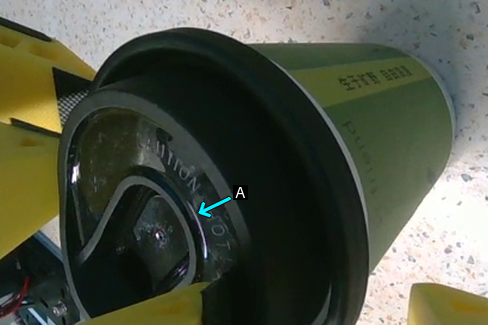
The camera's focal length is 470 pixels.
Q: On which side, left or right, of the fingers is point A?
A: Left.
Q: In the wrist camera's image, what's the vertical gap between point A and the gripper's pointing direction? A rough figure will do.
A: Up: 0.02 m.
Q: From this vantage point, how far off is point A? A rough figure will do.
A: ~0.09 m.
